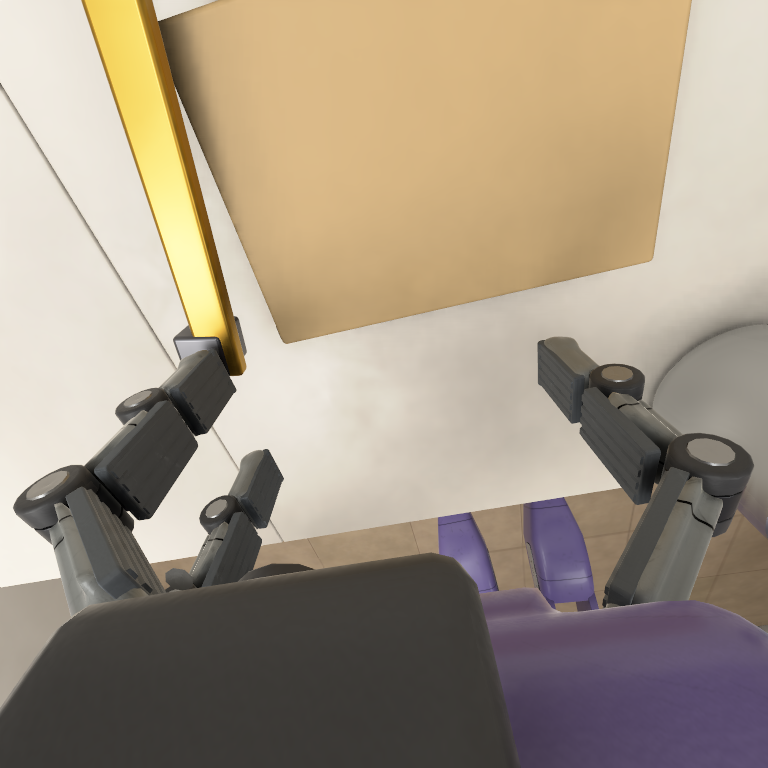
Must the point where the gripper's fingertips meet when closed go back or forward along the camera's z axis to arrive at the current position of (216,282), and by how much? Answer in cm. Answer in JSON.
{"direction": "back", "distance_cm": 1.8}

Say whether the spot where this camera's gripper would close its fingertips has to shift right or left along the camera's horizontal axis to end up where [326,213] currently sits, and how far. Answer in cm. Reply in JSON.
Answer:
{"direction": "left", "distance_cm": 2.4}

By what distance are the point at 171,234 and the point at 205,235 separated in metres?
0.011

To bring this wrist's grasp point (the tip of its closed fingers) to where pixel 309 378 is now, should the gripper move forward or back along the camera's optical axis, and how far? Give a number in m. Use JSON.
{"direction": "forward", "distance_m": 0.090}

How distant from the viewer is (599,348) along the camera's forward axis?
9.20 inches

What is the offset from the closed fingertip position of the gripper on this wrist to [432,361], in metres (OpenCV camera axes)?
(0.030, -0.019, 0.084)

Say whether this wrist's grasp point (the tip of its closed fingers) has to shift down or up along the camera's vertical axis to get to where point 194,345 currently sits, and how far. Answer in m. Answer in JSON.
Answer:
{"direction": "up", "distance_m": 0.020}

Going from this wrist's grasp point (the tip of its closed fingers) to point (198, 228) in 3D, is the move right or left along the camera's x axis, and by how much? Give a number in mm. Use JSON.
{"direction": "left", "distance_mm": 67}

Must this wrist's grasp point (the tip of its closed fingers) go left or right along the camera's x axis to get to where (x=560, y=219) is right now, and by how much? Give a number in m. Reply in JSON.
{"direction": "right", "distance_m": 0.065}

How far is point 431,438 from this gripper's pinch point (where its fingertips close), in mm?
128

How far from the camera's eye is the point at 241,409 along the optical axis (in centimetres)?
25.7

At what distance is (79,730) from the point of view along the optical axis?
2.0 centimetres

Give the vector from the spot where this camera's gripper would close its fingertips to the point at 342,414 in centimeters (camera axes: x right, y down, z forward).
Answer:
(-3.2, 1.8, 10.6)

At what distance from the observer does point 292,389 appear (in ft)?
0.815

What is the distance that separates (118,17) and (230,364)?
0.107 metres

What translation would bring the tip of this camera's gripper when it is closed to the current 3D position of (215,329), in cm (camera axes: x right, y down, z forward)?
(-7.0, -2.7, -0.9)

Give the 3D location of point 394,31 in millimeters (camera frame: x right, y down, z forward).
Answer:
(3, -107, 109)

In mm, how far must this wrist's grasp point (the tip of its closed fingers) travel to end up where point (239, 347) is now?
67

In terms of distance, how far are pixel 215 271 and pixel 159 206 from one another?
0.026 metres

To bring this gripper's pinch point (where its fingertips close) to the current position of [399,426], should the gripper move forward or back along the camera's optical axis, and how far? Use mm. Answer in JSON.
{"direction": "forward", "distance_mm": 112}
